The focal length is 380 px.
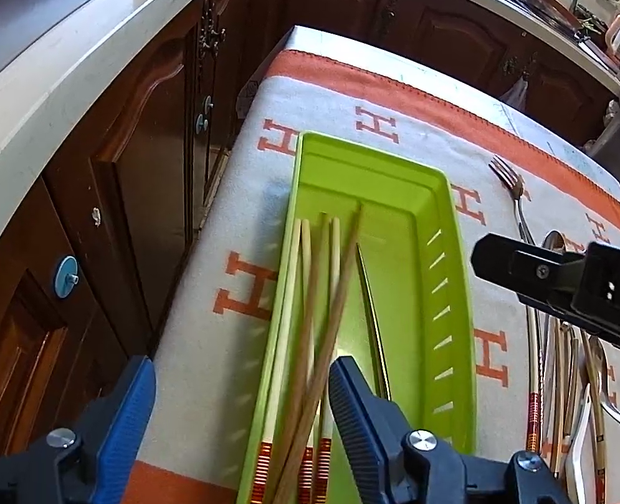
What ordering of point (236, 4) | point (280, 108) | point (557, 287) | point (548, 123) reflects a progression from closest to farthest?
point (557, 287), point (280, 108), point (236, 4), point (548, 123)

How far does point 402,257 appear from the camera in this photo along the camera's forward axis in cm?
28.3

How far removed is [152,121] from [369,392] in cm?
41.8

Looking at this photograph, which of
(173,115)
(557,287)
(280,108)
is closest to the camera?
(557,287)

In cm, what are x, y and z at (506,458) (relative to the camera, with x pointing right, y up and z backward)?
(14.8, -14.0, -21.8)

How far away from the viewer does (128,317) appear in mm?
482

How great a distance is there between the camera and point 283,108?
353 millimetres

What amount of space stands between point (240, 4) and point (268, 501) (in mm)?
862

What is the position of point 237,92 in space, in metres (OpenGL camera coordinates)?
(-0.169, 0.405, -0.898)

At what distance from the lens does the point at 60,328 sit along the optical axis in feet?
0.940

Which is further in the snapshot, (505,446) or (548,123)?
(548,123)

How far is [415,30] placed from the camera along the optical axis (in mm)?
840

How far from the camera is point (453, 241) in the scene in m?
0.250

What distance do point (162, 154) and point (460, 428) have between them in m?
0.473

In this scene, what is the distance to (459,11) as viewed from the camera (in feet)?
2.552

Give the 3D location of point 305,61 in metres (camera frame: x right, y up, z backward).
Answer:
(0.003, 0.227, -0.418)

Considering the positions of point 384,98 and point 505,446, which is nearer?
point 505,446

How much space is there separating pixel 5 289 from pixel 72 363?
0.161 meters

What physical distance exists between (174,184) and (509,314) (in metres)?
0.511

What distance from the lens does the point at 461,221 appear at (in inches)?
13.02

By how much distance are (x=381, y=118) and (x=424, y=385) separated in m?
0.275

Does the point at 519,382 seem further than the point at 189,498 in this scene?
Yes

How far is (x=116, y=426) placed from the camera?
2.96 inches
